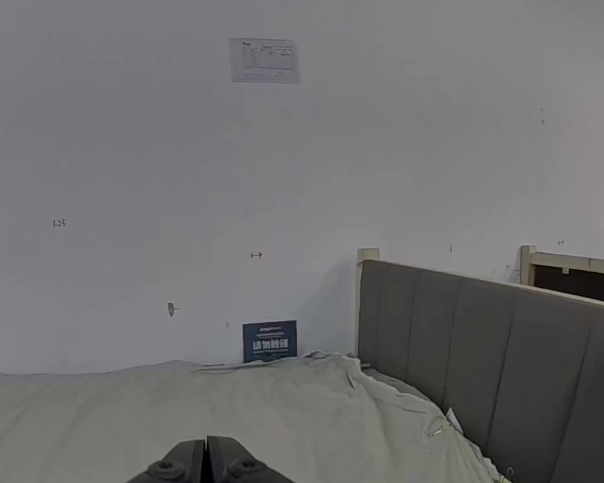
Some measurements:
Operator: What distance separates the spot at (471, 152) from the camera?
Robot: The camera is 146.5 cm from the spot at (471, 152).
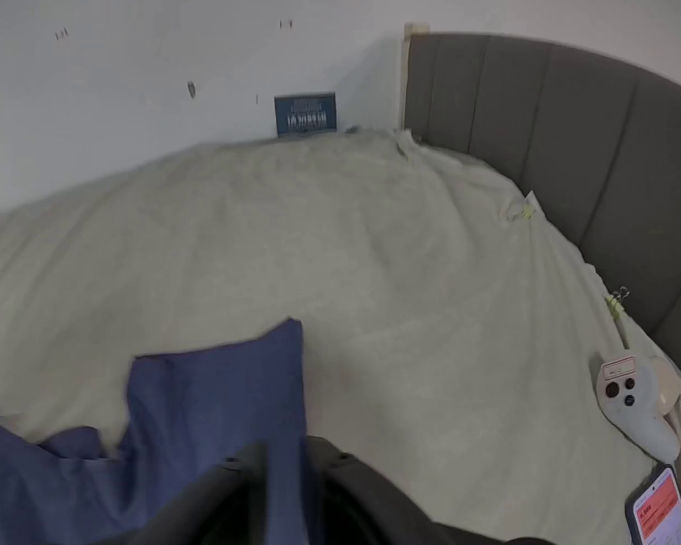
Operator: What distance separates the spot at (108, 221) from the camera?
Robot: The camera is 44.7 cm from the spot at (108, 221).
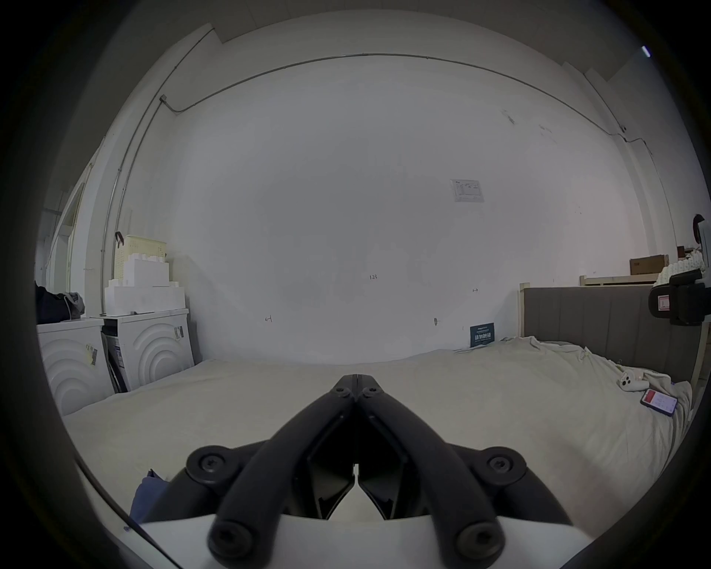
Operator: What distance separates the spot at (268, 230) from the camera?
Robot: The camera is 121.2 cm from the spot at (268, 230).
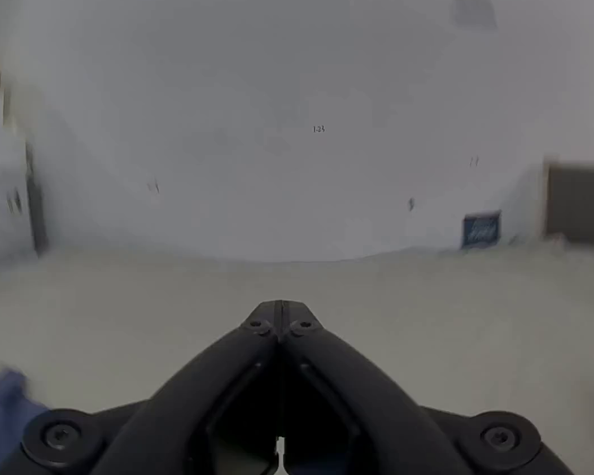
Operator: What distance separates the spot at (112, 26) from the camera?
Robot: The camera is 100.7 cm from the spot at (112, 26).
